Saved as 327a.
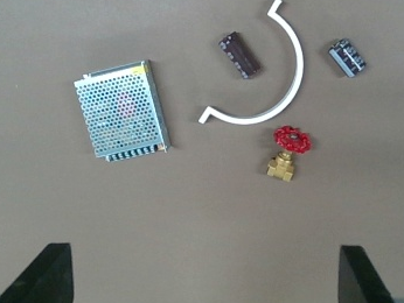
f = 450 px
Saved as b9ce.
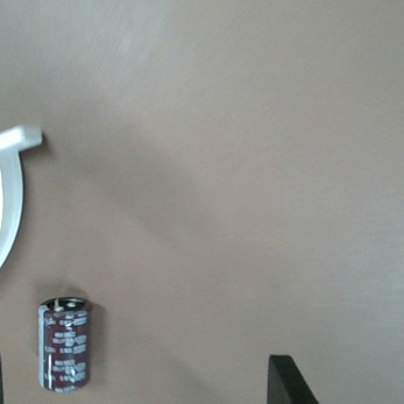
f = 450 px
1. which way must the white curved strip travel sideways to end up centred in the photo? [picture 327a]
Left.
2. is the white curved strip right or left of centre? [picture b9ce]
Left.
